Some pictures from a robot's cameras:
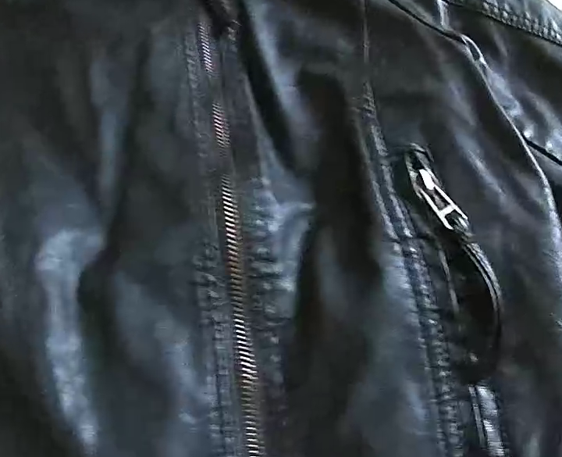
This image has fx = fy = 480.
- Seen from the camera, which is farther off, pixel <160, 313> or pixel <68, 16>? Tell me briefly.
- For pixel <160, 313> versus pixel <68, 16>, the deeper object is pixel <68, 16>.
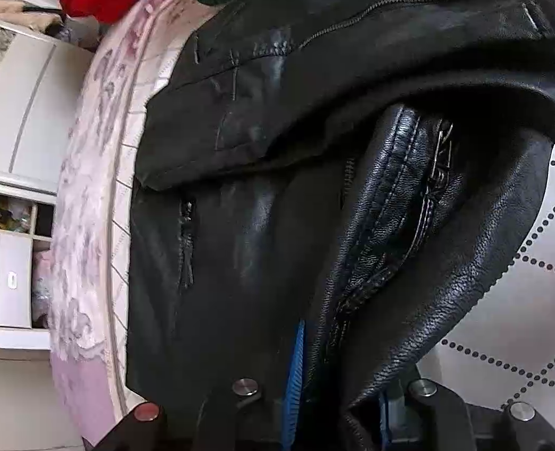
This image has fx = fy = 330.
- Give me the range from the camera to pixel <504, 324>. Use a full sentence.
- Seen from the camera, pixel <504, 324> lies at a depth of 119mm.
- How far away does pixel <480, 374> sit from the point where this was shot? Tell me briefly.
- The scene depth at pixel <480, 374> is 120mm.
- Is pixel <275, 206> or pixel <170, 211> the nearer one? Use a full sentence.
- Between pixel <275, 206> and pixel <170, 211>, the lens is nearest to pixel <275, 206>.
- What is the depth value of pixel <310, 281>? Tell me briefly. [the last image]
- From the lens, pixel <310, 281> is about 185mm away.
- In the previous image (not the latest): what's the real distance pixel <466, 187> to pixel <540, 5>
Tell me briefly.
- The estimated distance from pixel <540, 5> to pixel <466, 187> is 147mm.
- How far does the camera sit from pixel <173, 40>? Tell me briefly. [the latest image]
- Pixel <173, 40> lies at roughly 467mm from the camera.
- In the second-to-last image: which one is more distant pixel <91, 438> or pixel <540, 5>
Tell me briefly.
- For pixel <91, 438> versus pixel <540, 5>, the deeper object is pixel <540, 5>.
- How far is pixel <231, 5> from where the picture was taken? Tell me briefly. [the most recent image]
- The distance from the camera to pixel <231, 5> is 332mm.
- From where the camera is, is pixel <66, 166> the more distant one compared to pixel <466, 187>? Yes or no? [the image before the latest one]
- yes
